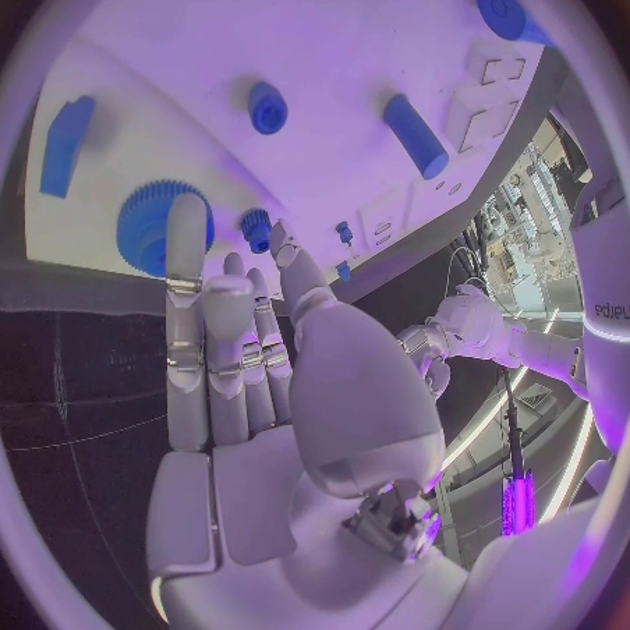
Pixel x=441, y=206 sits 247 millimetres from the camera.
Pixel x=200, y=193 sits 84 millimetres from the camera.
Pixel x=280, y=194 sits 106 millimetres from the camera.
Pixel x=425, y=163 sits 69 millimetres from the camera.
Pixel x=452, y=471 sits 2197 millimetres from the camera.
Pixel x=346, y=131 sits 81 millimetres from the camera.
